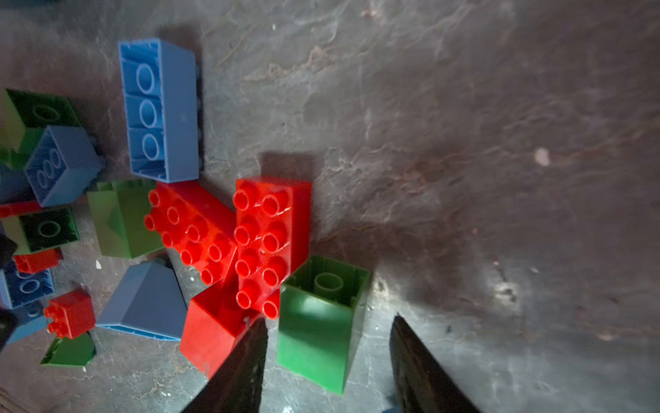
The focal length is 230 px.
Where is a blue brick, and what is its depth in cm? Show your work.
Position in the image: (159, 71)
Edges: (125, 114), (197, 107)
Size in the image = √((197 − 125)² + (114 − 107)²) = 72 px
Real size ≈ 3.9 cm
Distance = focal length × real size ÷ size in the image = 230 × 3.9 ÷ 72 = 12.5 cm
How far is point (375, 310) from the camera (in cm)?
11.6
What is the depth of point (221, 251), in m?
0.119
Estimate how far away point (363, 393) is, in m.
0.128
